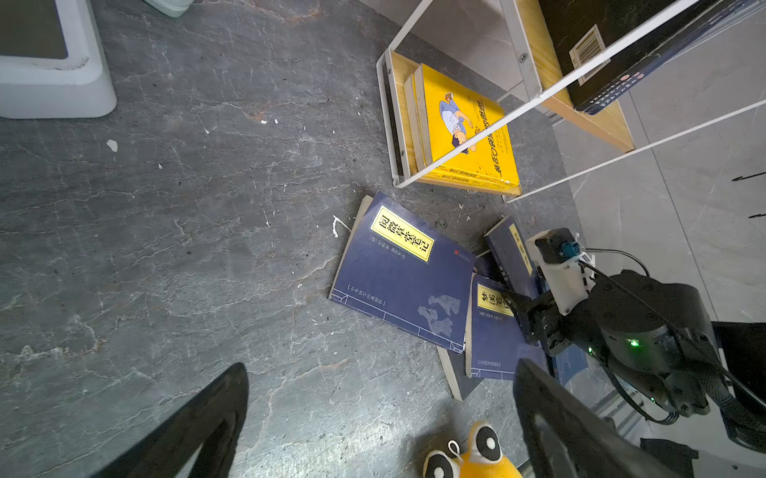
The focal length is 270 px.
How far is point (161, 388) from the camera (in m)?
0.204
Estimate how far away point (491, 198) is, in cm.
53.4
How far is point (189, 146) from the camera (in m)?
0.257
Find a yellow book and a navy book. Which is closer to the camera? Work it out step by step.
Yellow book: at (456, 113), depth ≈ 41.4 cm
Navy book: at (402, 277), depth ≈ 33.2 cm
Comparison: 33.2 < 41.4
Closer to the camera: navy book
